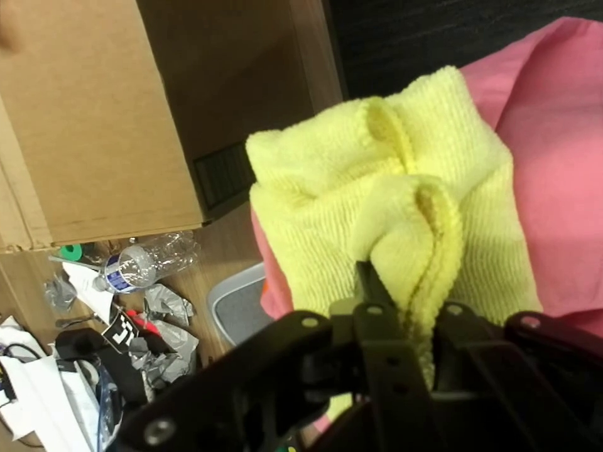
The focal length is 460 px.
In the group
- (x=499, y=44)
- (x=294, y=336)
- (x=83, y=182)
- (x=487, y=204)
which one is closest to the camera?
(x=294, y=336)

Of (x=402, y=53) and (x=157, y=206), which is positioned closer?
(x=157, y=206)

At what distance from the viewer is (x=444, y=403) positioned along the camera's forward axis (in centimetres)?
9.4

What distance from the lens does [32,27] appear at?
1.063ft

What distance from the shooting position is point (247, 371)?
99 mm

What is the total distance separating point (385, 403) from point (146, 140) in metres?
0.285

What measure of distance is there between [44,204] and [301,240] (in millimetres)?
306

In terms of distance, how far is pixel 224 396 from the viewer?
0.092m

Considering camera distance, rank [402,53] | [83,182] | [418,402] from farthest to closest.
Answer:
[402,53] > [83,182] > [418,402]

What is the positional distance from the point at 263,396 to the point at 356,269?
0.221ft

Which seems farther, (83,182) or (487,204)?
(83,182)

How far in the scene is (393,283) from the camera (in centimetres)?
13.9

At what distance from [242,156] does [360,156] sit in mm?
250

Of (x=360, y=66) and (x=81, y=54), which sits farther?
(x=360, y=66)

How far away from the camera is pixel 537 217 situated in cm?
16.2

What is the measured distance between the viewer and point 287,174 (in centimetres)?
16.0

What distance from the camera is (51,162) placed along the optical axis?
36.2 cm

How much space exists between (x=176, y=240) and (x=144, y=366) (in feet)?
0.806

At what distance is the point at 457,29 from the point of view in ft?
3.648

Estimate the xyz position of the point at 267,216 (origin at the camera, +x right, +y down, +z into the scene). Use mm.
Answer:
(-12, -3, 166)

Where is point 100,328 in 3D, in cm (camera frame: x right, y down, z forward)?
(-35.9, 18.3, 82.4)

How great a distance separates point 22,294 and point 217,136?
73.8 cm

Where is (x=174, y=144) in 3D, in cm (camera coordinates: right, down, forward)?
(-8.7, -5.6, 31.6)
